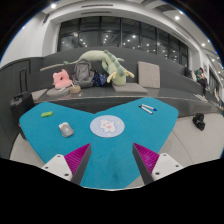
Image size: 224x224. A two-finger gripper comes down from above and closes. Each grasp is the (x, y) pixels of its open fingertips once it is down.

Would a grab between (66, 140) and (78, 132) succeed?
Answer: No

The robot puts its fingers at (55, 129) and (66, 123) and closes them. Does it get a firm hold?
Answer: No

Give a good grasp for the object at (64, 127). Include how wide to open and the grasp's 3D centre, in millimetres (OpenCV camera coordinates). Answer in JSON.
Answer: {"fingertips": [[59, 133], [71, 126]], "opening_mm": 85, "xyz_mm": [-264, 105, 438]}

